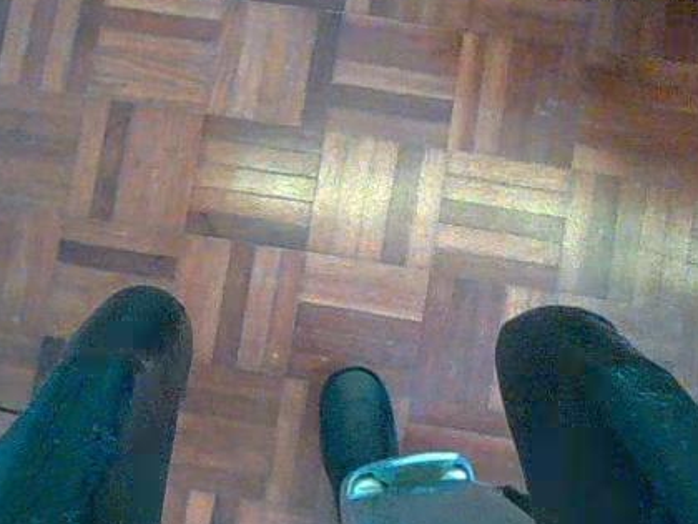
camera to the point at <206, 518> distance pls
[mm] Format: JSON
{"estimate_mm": 633}
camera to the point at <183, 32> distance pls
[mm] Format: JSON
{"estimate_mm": 675}
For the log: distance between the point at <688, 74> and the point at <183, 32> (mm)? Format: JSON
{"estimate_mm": 508}
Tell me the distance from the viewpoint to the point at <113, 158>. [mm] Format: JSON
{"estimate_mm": 664}
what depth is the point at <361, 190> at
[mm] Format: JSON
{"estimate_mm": 672}
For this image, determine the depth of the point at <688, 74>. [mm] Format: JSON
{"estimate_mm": 699}
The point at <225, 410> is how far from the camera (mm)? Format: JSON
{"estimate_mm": 641}
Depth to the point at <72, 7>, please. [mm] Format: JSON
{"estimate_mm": 670}
